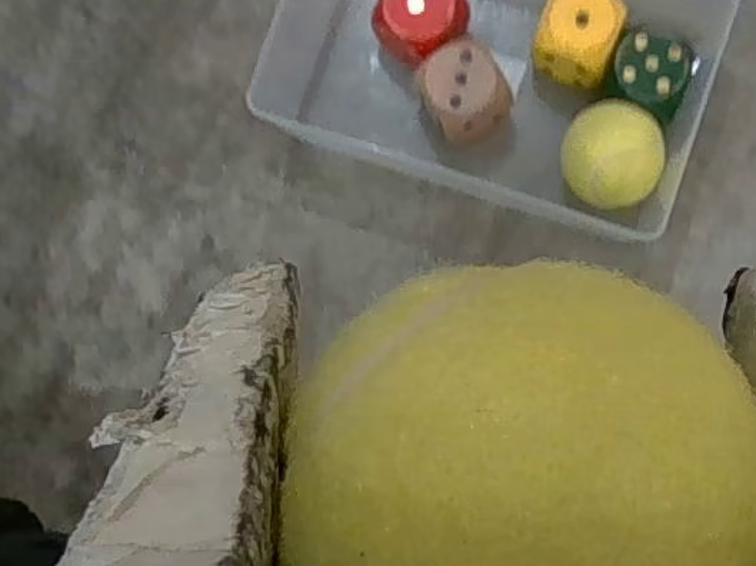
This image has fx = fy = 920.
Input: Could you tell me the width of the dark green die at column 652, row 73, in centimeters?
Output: Approx. 4.9 cm.
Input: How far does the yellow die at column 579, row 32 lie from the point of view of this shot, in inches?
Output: Approx. 22.3 in.
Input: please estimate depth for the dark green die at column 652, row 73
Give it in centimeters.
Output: Approx. 56.1 cm.
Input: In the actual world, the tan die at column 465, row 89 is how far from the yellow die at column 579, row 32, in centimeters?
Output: Approx. 7.9 cm.
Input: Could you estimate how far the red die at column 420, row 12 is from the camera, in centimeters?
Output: Approx. 57.4 cm.
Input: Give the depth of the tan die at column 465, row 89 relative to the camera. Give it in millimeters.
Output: Approx. 570 mm.
